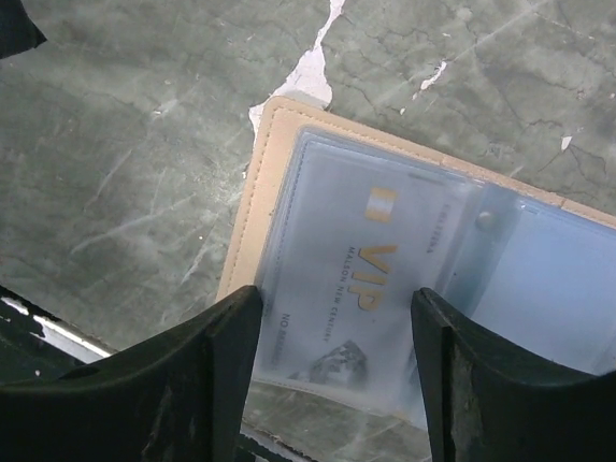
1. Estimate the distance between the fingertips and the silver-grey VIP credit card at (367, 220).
around 27 mm
